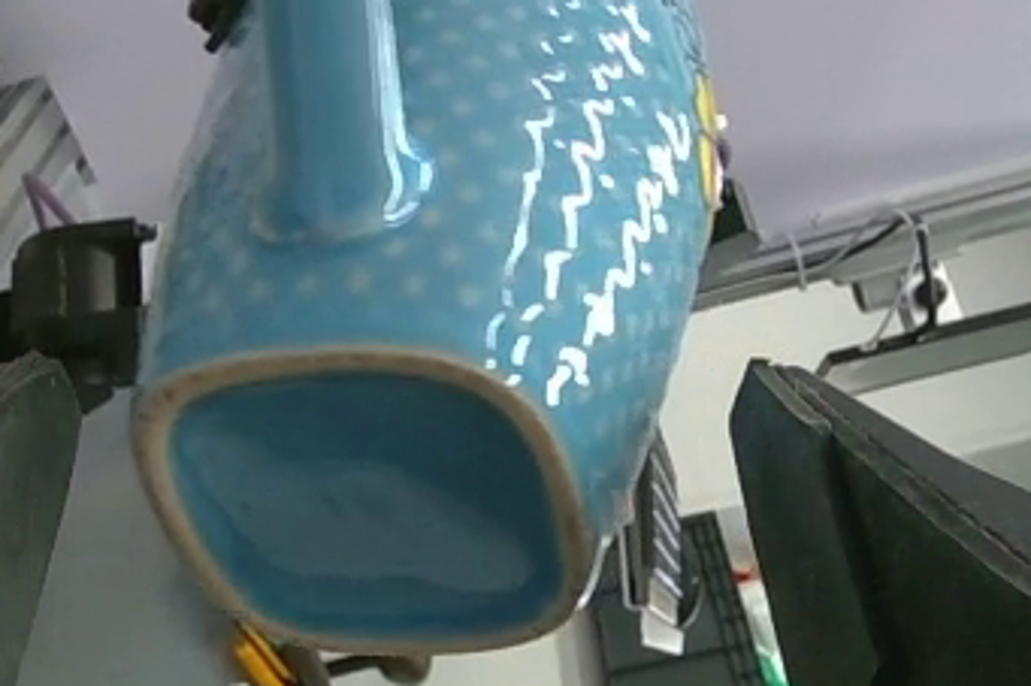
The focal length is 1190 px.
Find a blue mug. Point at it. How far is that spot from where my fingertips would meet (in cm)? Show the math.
Where the fingertips would meet: at (400, 388), depth ≈ 14.9 cm
Blue mug: at (433, 240), depth ≈ 12.5 cm
Forward = object depth - fingertip depth = 12.5 - 14.9 = -2.4 cm
Right of the fingertips ≈ 0.5 cm
Down from the fingertips ≈ -1.9 cm
Total distance = √(forward² + right² + down²) = √((-2.4)² + 0.5² + (-1.9)²) = 3.1 cm
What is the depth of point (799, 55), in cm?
85.1
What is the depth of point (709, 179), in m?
0.169
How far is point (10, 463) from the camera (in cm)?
12.6
